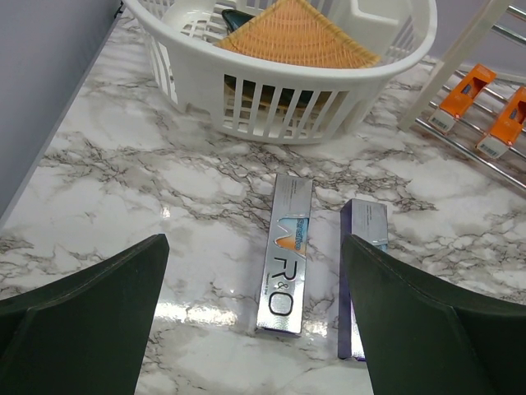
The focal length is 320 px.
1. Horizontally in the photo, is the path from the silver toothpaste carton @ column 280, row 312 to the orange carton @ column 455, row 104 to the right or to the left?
right
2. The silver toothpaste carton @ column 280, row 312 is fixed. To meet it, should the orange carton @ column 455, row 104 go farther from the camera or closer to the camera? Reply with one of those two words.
closer
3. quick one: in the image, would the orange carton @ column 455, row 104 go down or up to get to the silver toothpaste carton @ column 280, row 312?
down
